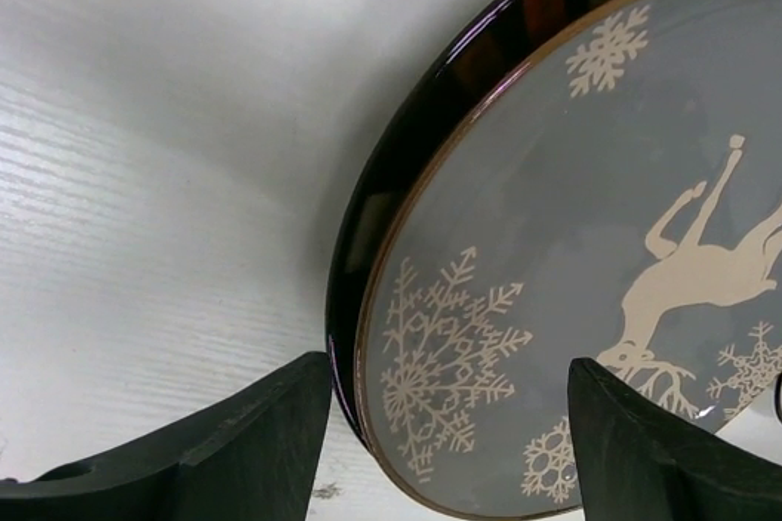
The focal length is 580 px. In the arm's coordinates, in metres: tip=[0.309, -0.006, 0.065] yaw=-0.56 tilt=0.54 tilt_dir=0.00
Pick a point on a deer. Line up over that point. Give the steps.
Deer: at (692, 273)
Where the gripper would land: (413, 319)
Error right in the image ≈ 0.116 m
Error up in the image ≈ -0.019 m (as if seen from straight overhead; perspective puts the point's pixel above the landing spot)
Image right, in the arm's axes = (cos(yaw), sin(yaw)) = (cos(-0.56), sin(-0.56)) = (0.847, -0.531)
Image up, in the arm's axes = (-sin(yaw), cos(yaw)) = (0.531, 0.847)
Move = error right × image right + error up × image up = 0.116 × (0.847, -0.531) + (-0.019) × (0.531, 0.847) = (0.088, -0.078) m
New position = tip + move = (0.309, -0.006) + (0.088, -0.078) = (0.397, -0.084) m
Length of the move = √(0.088² + (-0.078)²) = 0.118 m
Lined up before the move (within 0.02 m)? 0.118 ≥ 0.02, so no
